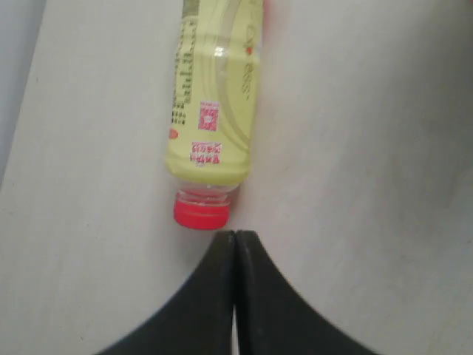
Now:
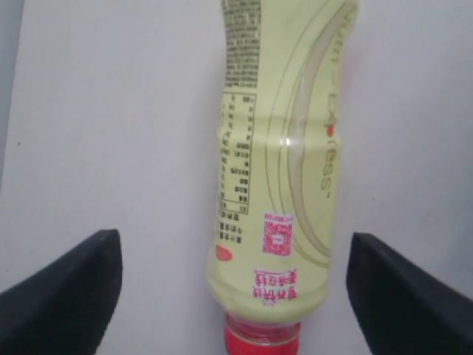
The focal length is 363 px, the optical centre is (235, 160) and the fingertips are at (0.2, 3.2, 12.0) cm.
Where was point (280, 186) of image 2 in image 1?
[210, 82]
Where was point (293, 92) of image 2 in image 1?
[221, 18]
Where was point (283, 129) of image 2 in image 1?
[213, 43]
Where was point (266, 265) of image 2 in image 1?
[199, 138]
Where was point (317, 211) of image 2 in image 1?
[238, 106]
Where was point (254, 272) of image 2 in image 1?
[192, 144]
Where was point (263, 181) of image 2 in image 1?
[200, 79]
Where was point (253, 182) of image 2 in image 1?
[193, 80]
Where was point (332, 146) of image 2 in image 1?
[250, 62]
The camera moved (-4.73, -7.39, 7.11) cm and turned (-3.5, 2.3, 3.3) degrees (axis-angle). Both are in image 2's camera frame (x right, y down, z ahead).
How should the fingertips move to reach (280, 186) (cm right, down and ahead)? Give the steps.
In image 1: (210, 82)
Lens distortion: small
Corrected for the turn = (210, 82) rotated by (3.5, -2.3, -3.3) degrees = (190, 60)
Disparity in y = 60 - 186 = -126 px
Pixels from centre = 60 - 160 = -100 px
Depth = (focal length × move down - pixels from centre × move ahead) / disparity = (363 × (-7.39) - (-100) × 7.11) / (-126) = (-2682.57 - (-711)) / (-126) = -1971.57 / (-126) = 15.6 cm
Right of the camera = (x - centre x) × depth / focal length = (280 - 235) × 15.6 / 363 = 1.9 cm
Down from the camera = (y - centre y) × depth / focal length = (186 - 160) × 15.6 / 363 = 1.1 cm
Offset = (right, down, depth) - fingertips = (1.9, 1.1, 15.6) - (0.2, 3.2, 12.0) = (1.7, -2.1, 3.6) cm
Would the fingertips close on that exact spot? no
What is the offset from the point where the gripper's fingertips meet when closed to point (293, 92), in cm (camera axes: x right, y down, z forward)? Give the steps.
In image 1: (221, 18)
Lens distortion: small
Corrected for the turn = (221, 18) rotated by (3.5, -2.3, -3.3) degrees = (197, -7)
Disparity in y = -7 - 92 = -99 px
Pixels from centre = -7 - 160 = -167 px
Depth = (focal length × move down - pixels from centre × move ahead) / disparity = (363 × (-7.39) - (-167) × 7.11) / (-99) = (-2682.57 - (-1187.37)) / (-99) = -1495.2 / (-99) = 15.1 cm
Right of the camera = (x - centre x) × depth / focal length = (293 - 235) × 15.1 / 363 = 2.4 cm
Down from the camera = (y - centre y) × depth / focal length = (92 - 160) × 15.1 / 363 = -2.8 cm
Offset = (right, down, depth) - fingertips = (2.4, -2.8, 15.1) - (0.2, 3.2, 12.0) = (2.2, -6.0, 3.1) cm
Would the fingertips close on that exact spot? no
